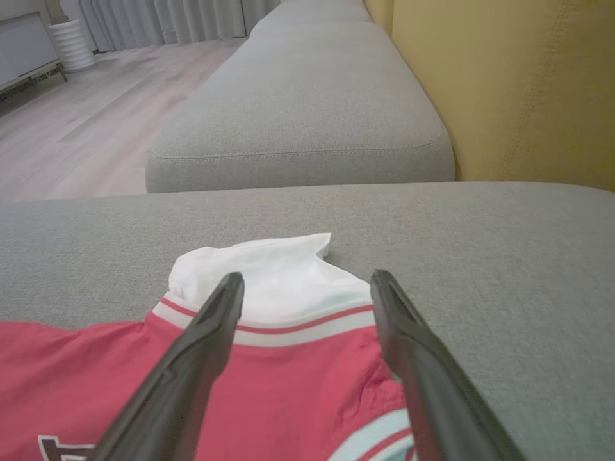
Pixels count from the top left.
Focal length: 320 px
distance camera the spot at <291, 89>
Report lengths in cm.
67.2 cm.
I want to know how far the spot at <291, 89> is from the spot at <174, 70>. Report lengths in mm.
2306 mm.
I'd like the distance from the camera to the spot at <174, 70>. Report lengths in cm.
251.6 cm.
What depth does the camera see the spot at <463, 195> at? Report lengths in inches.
13.7 in.
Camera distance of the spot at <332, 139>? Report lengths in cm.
53.8 cm.
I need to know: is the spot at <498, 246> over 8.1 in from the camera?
Yes.
